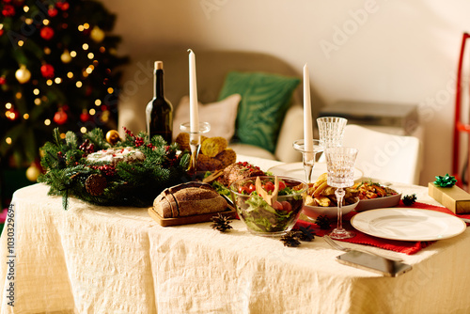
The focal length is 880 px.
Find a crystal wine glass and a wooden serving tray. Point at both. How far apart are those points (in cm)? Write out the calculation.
Crystal wine glass: at (340, 181), depth ≈ 215.0 cm
Wooden serving tray: at (190, 218), depth ≈ 226.3 cm
Difference across the image ≈ 38.7 cm
Depth difference = 226.3 - 215.0 = 11.3 cm
Total distance = sqrt(difference across the image^2 + depth difference^2) = sqrt(38.7^2 + 11.3^2) = 40.3 cm
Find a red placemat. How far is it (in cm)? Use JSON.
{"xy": [381, 242], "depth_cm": 211.8}
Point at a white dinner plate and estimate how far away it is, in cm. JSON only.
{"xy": [408, 224], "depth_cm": 222.0}
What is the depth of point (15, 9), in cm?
427.9
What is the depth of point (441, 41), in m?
4.151
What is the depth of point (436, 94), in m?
4.217
